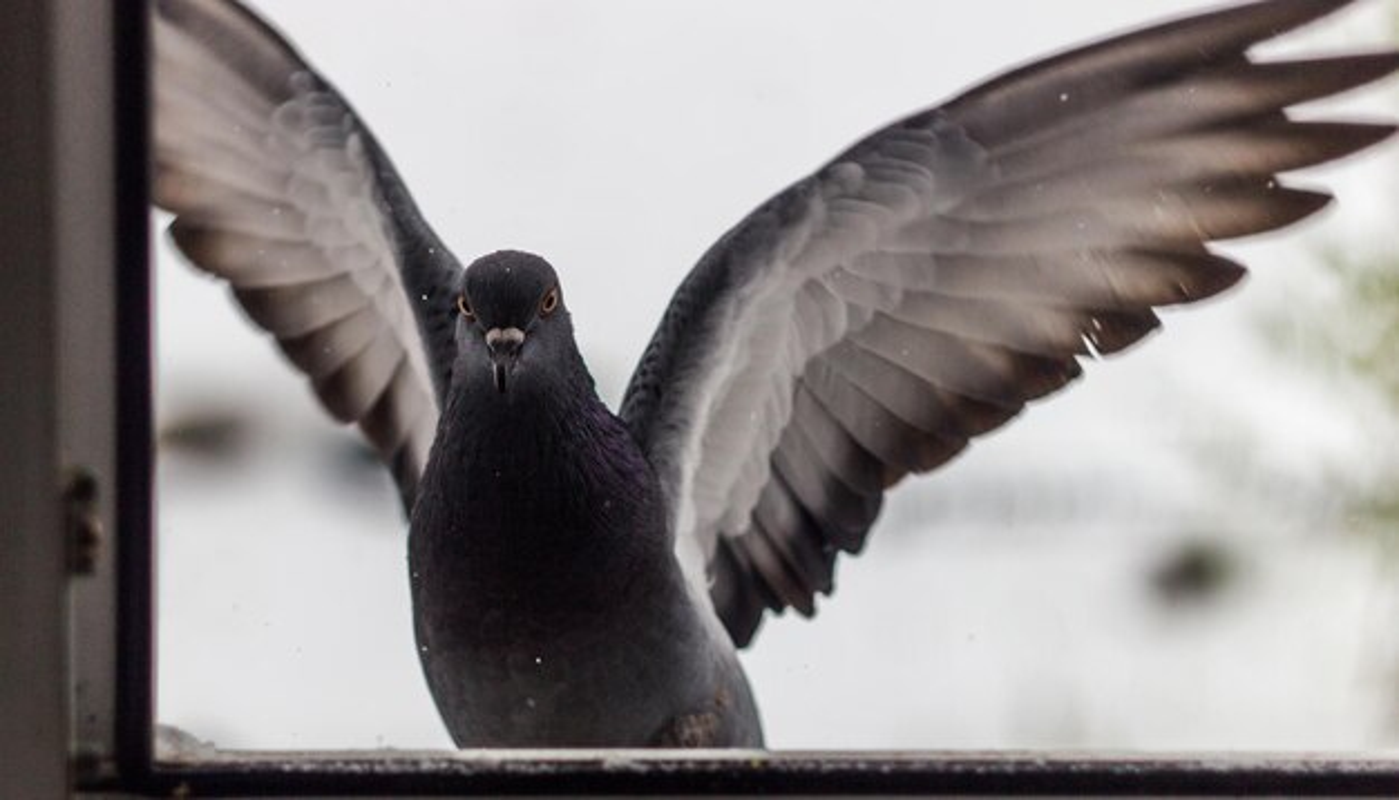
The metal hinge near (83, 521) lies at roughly 84.2 cm from the camera.
